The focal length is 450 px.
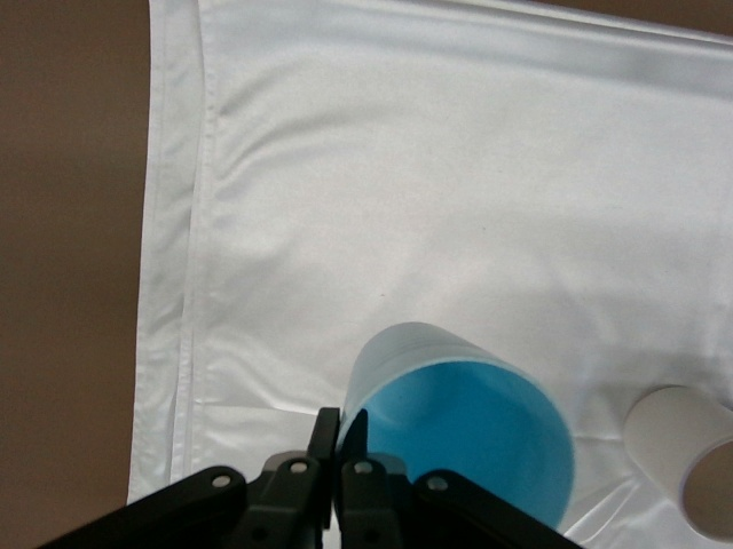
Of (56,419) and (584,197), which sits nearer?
(584,197)

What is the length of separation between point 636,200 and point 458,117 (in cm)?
16.4

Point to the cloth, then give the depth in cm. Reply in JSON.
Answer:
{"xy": [401, 172], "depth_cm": 36.3}

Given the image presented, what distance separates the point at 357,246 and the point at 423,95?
132 mm

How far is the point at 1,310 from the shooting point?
0.394 metres

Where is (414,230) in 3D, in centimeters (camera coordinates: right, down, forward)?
(3.7, -4.1, 37.4)

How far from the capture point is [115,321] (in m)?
0.395

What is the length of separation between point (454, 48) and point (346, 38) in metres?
0.083

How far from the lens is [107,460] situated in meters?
0.426

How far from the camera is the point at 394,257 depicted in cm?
37.9

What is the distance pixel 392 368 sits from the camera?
145mm

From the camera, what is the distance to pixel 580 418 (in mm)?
411

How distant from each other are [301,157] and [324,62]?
0.074 m

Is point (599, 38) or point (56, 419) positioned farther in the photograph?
point (56, 419)

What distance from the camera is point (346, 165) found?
363 mm

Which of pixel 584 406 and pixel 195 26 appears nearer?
pixel 195 26

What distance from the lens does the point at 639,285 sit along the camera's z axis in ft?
1.254

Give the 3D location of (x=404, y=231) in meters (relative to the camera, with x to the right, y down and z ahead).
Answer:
(0.029, -0.040, 0.374)
